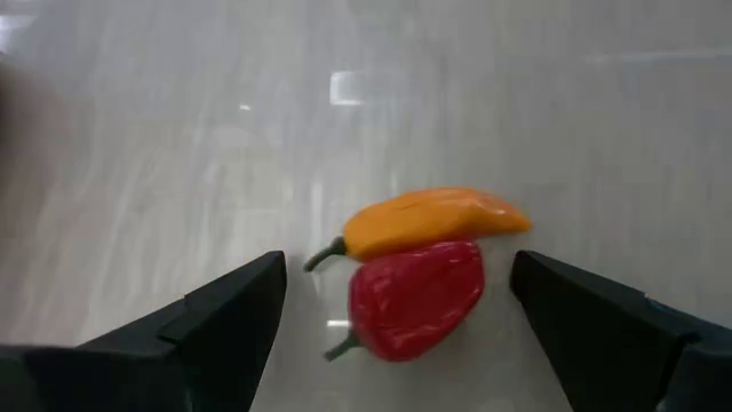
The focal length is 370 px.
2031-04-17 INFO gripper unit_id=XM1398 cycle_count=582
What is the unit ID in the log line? XM1398
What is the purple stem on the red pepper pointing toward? The stem is green, not purple.
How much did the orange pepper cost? Can't tell from the photo.
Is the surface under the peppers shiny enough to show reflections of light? Yes, bright reflections show on the surface.
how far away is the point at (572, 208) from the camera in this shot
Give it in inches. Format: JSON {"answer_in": 4.3}
